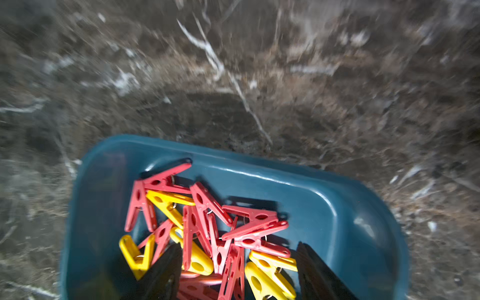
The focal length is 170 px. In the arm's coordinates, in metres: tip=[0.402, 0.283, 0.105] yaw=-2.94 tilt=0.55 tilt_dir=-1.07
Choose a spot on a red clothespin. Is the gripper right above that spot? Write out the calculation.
Red clothespin: pixel (139, 202)
Spot straight below the gripper: (251, 213)
Gap right in the picture ≈ -0.122 m
Gap up in the picture ≈ 0.006 m
Picture right, in the arm's axes = (cos(yaw), sin(yaw)) = (cos(-2.94), sin(-2.94)) = (-0.980, -0.200)
Picture up, in the arm's axes = (-sin(yaw), cos(yaw)) = (0.200, -0.980)
Move = gap right · picture right + gap up · picture up = -0.122 · (-0.980, -0.200) + 0.006 · (0.200, -0.980) = (0.121, 0.019) m
Goal = tip + move = (0.402, 0.283) + (0.121, 0.019) = (0.523, 0.302) m
Length of the move = √(0.121² + 0.019²) = 0.122 m
Lined up (within 0.02 m)? 0.122 ≥ 0.02, so no
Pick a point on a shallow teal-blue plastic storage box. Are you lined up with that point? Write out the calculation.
Shallow teal-blue plastic storage box: pixel (340, 219)
Spot straight below the gripper: (251, 213)
Gap right in the picture ≈ 0.085 m
Gap up in the picture ≈ -0.003 m
Picture right, in the arm's axes = (cos(yaw), sin(yaw)) = (cos(-2.94), sin(-2.94)) = (-0.980, -0.200)
Picture up, in the arm's axes = (-sin(yaw), cos(yaw)) = (0.200, -0.980)
Move = gap right · picture right + gap up · picture up = 0.085 · (-0.980, -0.200) + (-0.003) · (0.200, -0.980) = (-0.084, -0.014) m
Goal = tip + move = (0.402, 0.283) + (-0.084, -0.014) = (0.318, 0.269) m
Length of the move = √((-0.084)² + (-0.014)²) = 0.085 m
Lined up (within 0.02 m)? 0.085 ≥ 0.02, so no
